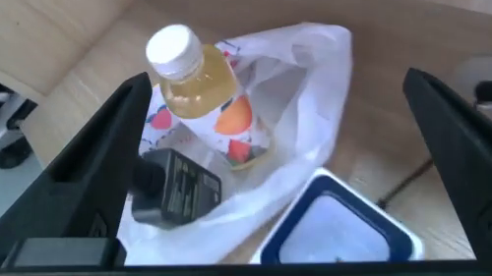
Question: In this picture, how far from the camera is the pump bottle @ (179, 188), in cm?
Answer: I'd estimate 28.6 centimeters.

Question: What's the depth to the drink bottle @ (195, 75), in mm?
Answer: The depth is 251 millimeters.

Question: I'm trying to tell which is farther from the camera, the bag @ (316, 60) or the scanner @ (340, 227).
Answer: The bag is deeper.

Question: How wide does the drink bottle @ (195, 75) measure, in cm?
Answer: Probably around 5.7 centimeters.

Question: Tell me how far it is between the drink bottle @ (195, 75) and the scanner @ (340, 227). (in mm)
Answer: About 158 millimeters.

